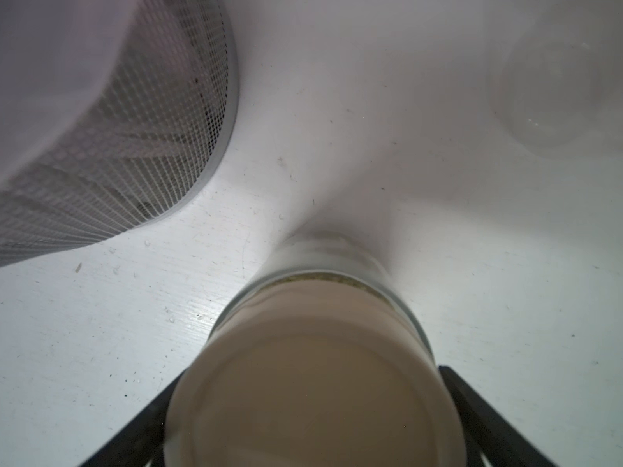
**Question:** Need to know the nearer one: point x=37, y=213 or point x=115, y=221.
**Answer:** point x=37, y=213

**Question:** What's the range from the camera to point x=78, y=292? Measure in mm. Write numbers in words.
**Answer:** one hundred ninety-nine millimetres

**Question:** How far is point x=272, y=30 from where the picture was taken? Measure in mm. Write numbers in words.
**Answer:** one hundred sixty-one millimetres

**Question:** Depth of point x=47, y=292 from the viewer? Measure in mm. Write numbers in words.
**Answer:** two hundred one millimetres

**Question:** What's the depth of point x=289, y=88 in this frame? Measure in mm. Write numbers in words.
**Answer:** one hundred sixty-five millimetres

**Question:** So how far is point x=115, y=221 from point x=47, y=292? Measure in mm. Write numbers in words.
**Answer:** one hundred twenty-eight millimetres

